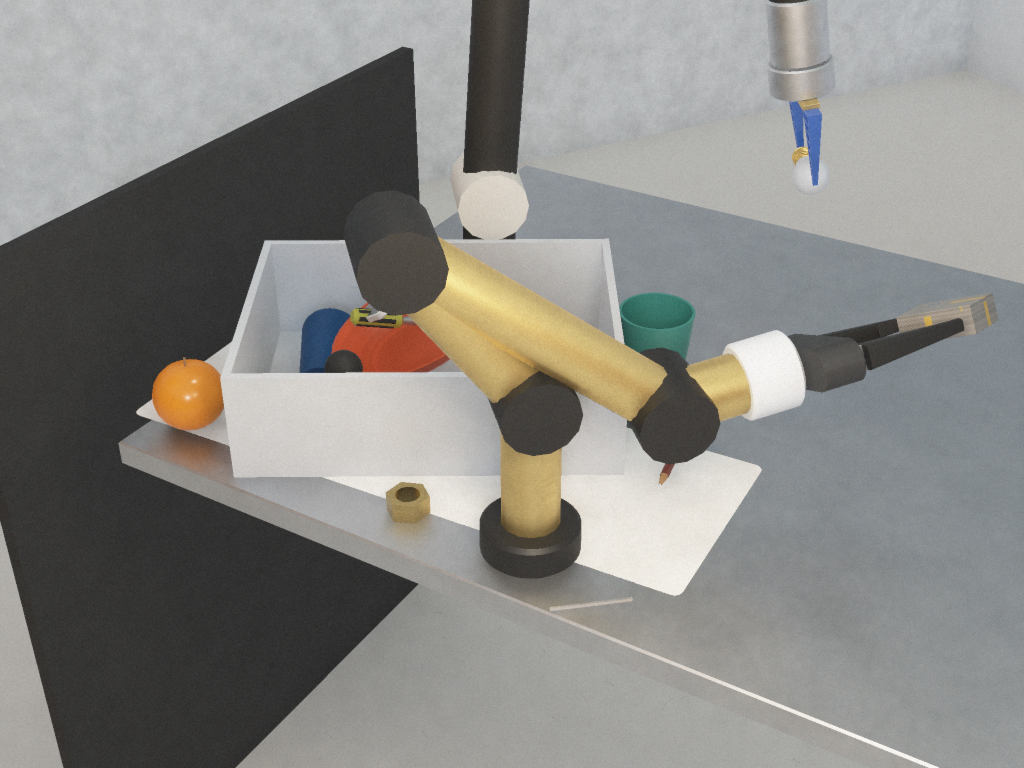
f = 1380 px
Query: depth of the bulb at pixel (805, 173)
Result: Estimated at 5.5 ft.
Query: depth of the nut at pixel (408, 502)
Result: Estimated at 4.4 ft.
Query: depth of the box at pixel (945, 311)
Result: Estimated at 4.1 ft.
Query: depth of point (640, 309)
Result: Estimated at 4.9 ft.
